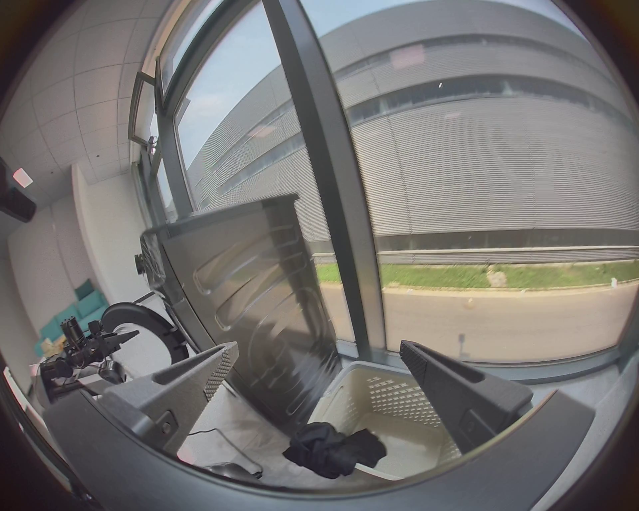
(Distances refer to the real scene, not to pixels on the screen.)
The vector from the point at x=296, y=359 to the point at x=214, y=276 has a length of 34.2cm.
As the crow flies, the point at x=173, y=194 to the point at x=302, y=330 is 160.2cm.
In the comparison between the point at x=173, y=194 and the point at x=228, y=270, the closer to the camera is the point at x=228, y=270.
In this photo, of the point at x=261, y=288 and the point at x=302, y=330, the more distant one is the point at x=302, y=330.
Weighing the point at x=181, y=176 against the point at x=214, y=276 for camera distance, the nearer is the point at x=214, y=276.
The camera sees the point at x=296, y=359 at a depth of 45.9cm.
